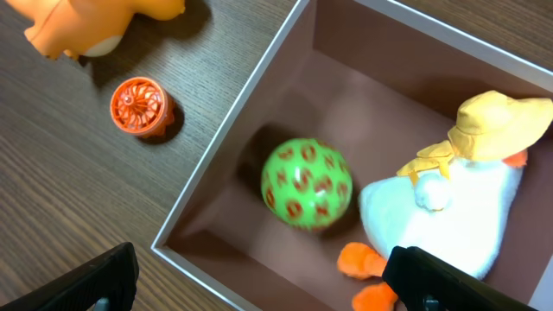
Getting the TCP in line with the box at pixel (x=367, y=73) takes three inches right and one inch up.
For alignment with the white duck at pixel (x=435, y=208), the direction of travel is right.
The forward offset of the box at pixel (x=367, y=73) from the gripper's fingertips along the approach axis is seven inches.
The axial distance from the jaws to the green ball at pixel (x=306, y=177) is three inches.
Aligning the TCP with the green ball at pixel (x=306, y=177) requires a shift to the right.
